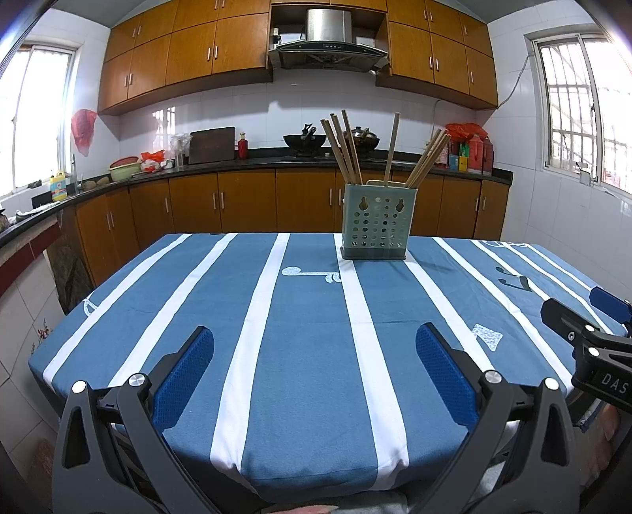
Which is closest to the camera between the holder near [374, 221] and pixel [188, 100]? holder near [374, 221]
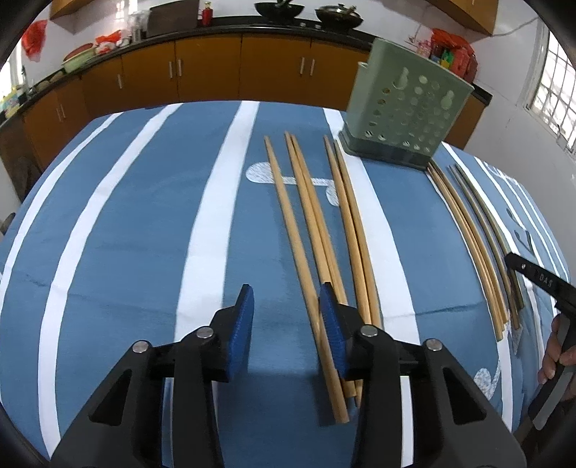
Which is closest to the camera between the green perforated utensil holder near [406, 107] and the blue striped cloth near [126, 234]? blue striped cloth
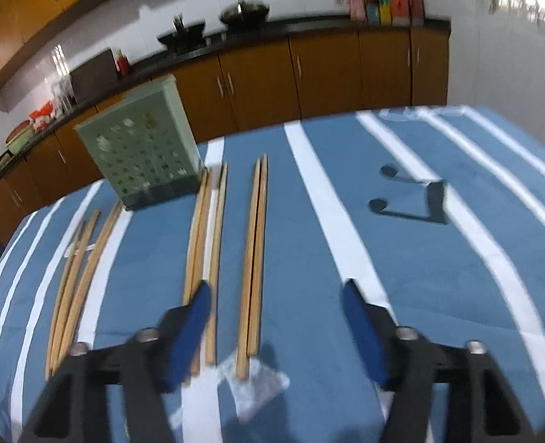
Which is closest to the camera between pixel [413, 219] and pixel [270, 92]? pixel [413, 219]
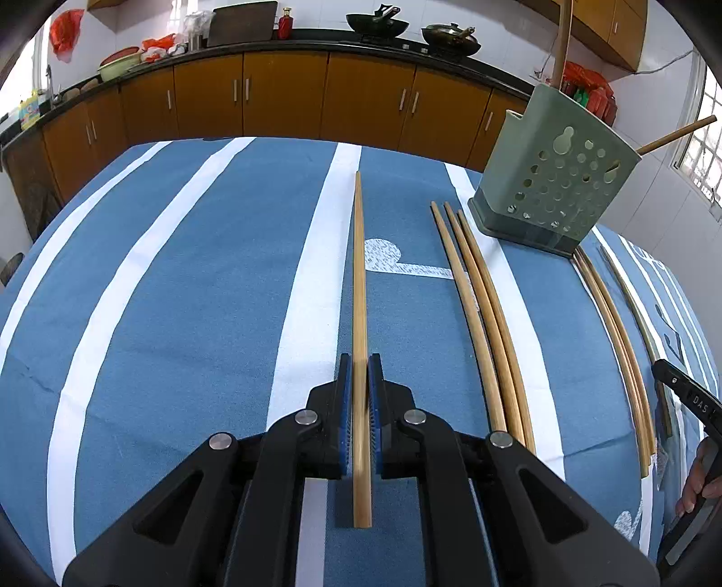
Which is closest to the camera between the sage-green perforated plastic utensil holder near [560, 180] and pixel [590, 246]? sage-green perforated plastic utensil holder near [560, 180]
